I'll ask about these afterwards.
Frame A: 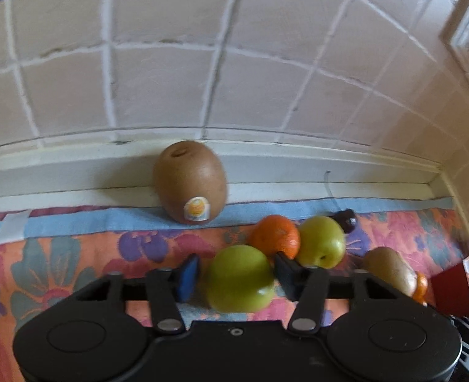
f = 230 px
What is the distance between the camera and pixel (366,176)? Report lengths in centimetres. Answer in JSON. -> {"value_cm": 29.1}
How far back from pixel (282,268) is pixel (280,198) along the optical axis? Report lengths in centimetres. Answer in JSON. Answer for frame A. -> {"value_cm": 11.8}
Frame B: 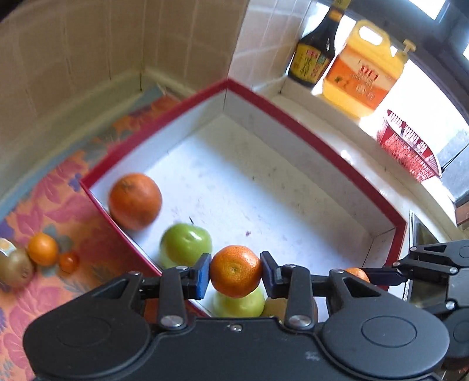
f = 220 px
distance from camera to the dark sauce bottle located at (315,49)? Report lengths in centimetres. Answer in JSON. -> {"value_cm": 36.4}
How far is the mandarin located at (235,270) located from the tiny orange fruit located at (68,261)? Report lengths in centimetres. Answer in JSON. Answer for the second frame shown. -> {"value_cm": 18.3}
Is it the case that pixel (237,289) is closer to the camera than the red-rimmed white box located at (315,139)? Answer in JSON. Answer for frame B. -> {"value": true}
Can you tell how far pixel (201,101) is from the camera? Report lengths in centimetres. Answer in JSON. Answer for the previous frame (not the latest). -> {"value_cm": 16.9}
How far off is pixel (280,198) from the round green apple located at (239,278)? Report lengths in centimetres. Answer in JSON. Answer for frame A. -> {"value_cm": 12.6}
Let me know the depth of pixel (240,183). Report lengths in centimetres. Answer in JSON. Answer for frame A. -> {"value_cm": 24.1}
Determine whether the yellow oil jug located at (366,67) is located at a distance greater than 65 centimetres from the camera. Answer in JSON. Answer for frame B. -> {"value": false}
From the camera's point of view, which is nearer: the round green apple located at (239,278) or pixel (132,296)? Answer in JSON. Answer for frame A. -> {"value": "pixel (132,296)"}
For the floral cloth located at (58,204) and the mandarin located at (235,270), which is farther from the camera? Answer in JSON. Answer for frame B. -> {"value": "floral cloth"}
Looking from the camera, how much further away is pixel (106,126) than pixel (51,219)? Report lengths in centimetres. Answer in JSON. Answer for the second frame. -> {"value_cm": 8.5}
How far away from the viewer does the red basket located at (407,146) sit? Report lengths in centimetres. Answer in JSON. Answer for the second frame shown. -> {"value_cm": 36.1}
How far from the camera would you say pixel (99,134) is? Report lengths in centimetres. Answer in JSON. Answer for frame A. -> {"value_cm": 16.5}
